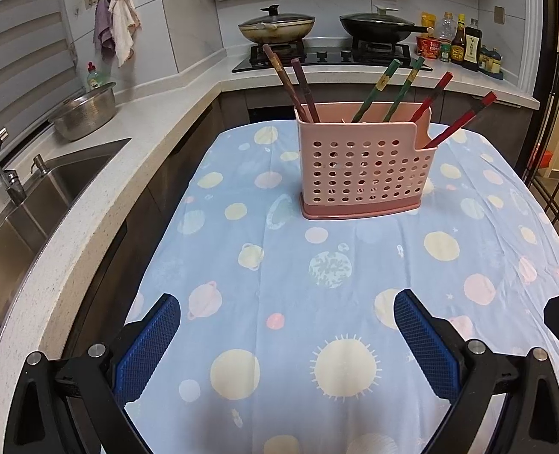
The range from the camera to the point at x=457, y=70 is 0.79 m.
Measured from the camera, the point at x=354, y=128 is 0.26 m away.
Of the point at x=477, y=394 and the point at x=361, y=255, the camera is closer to the point at x=477, y=394.
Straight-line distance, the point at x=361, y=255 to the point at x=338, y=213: 0.07 m.
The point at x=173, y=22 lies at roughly 0.64 m from the camera.
